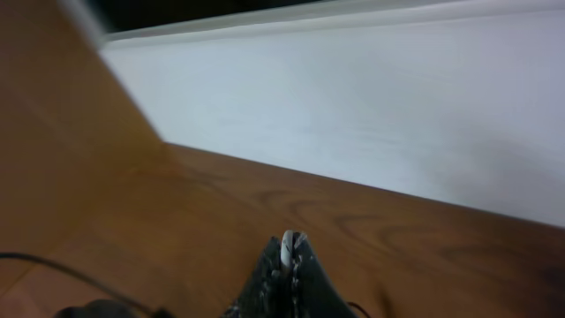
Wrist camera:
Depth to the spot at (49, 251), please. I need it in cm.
About 79.9 centimetres.
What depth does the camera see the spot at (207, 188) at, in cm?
About 80.2 centimetres from the camera.
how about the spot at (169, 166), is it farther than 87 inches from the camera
no
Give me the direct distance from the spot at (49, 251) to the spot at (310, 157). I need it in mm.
Somewhere around 777 millimetres.
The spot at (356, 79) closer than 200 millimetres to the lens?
no
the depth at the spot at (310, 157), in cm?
It's about 66.6 centimetres away.
